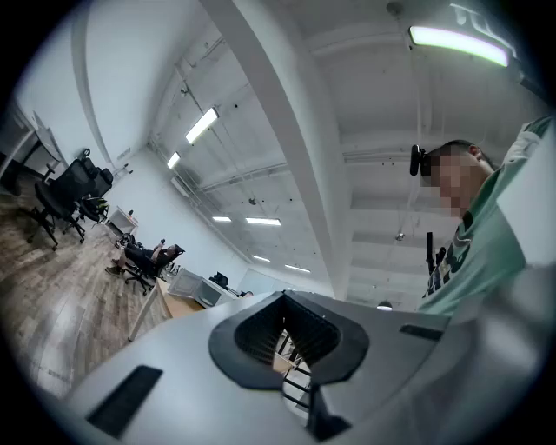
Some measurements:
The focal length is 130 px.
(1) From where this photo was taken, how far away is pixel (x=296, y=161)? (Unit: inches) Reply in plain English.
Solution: Pixel (x=296, y=161) has a depth from the camera of 42.1 inches.
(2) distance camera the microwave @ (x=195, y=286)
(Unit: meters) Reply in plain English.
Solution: From where the picture was taken, the microwave @ (x=195, y=286) is about 1.170 meters away.
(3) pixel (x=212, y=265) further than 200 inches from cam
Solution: Yes.
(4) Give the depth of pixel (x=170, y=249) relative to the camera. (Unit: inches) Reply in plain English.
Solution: Pixel (x=170, y=249) has a depth from the camera of 84.0 inches.
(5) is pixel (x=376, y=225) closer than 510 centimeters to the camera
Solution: Yes.
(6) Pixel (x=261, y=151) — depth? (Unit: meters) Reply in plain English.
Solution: The distance from the camera to pixel (x=261, y=151) is 2.625 meters.
